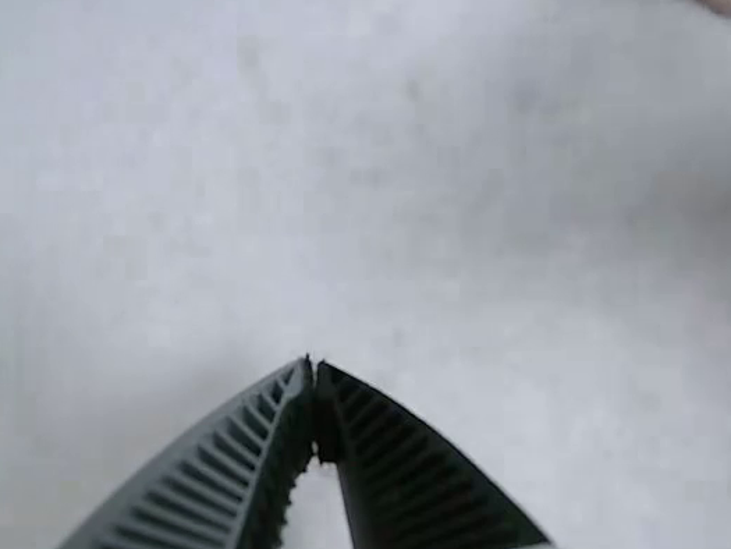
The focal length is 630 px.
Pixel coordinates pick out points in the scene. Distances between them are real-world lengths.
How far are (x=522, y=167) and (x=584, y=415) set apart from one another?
71 millimetres

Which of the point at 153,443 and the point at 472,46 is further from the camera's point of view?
the point at 472,46

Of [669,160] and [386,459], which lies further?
[669,160]

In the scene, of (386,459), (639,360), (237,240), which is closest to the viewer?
(386,459)

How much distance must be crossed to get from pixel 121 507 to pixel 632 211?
14.7cm

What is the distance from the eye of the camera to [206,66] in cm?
21.5

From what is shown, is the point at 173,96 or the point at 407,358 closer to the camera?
the point at 407,358

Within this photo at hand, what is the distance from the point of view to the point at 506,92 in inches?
7.62

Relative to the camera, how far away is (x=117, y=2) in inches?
9.21

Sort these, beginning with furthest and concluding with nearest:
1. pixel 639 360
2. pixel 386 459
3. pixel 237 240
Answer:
1. pixel 237 240
2. pixel 639 360
3. pixel 386 459

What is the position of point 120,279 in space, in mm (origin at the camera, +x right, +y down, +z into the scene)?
(-74, 1, 188)

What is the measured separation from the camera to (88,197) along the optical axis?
0.201 meters

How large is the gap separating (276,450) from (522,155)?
0.119 meters

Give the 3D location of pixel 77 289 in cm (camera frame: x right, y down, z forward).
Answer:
(-8.7, 0.4, 18.9)

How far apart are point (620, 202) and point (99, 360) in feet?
0.501

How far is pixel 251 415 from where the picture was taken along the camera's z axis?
0.365 ft

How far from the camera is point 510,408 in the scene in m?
0.159

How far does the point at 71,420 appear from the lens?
173 millimetres

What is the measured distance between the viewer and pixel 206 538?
84mm

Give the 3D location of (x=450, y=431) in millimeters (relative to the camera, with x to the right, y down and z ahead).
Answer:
(21, 39, 159)

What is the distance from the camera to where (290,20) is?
0.714 ft

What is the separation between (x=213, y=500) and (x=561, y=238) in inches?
4.71
